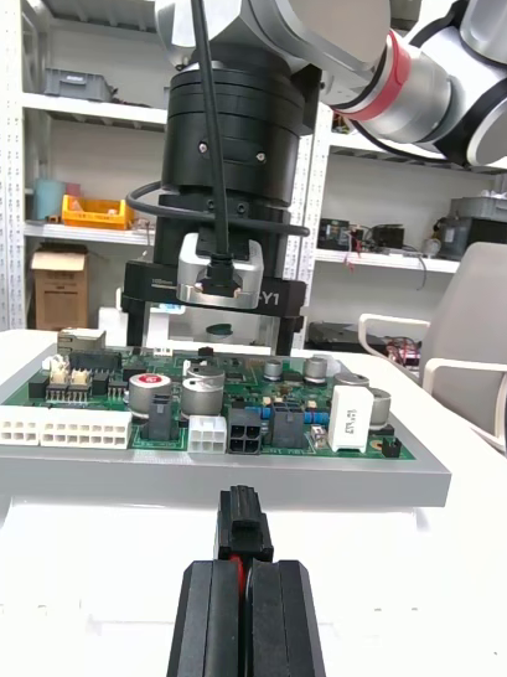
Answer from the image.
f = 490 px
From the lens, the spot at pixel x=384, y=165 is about 108.3 in away.
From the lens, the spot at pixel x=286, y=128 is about 11.8 in away.
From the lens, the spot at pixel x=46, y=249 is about 95.5 in away.
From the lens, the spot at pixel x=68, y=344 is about 11.3 in away.
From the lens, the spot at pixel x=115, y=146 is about 101.7 in away.
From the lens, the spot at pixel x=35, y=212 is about 94.5 in away.
